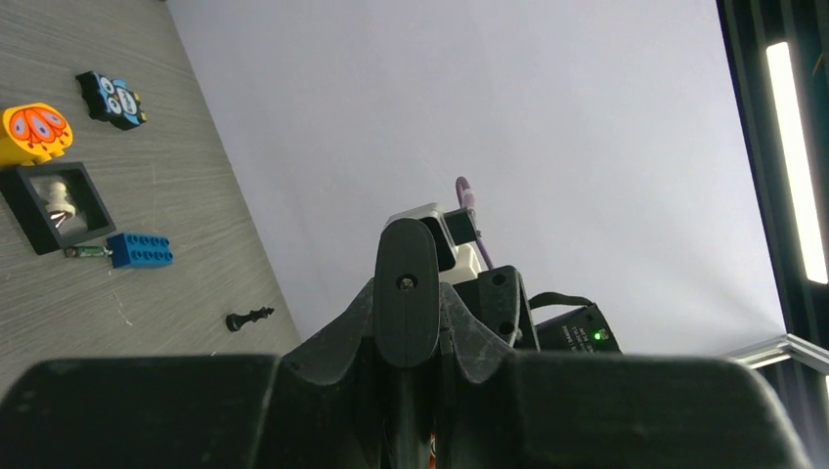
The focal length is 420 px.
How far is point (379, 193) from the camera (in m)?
0.793
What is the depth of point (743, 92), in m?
2.183
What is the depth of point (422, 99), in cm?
76.8
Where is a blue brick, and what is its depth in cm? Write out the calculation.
Position in the image: (139, 249)
Edge pixels: (111, 250), (170, 250)
Size in the image = 170 - 111 = 59 px
Real size ≈ 6.0 cm
Depth = focal length · real size / size in the image = 420 · 6.0 / 59 = 42.7 cm
